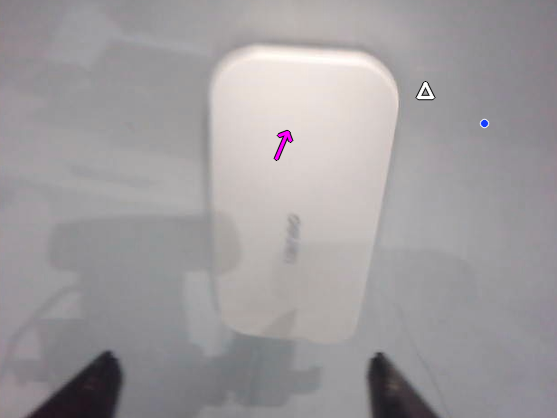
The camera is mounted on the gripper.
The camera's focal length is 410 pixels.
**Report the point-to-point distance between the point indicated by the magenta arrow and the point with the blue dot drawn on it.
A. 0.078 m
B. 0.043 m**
A. 0.078 m

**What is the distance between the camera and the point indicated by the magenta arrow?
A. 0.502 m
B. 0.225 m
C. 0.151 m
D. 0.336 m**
C. 0.151 m

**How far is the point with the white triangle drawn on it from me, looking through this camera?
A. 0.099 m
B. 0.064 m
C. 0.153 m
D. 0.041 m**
C. 0.153 m

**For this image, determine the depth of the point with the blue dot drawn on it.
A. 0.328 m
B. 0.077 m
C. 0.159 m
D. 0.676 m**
C. 0.159 m

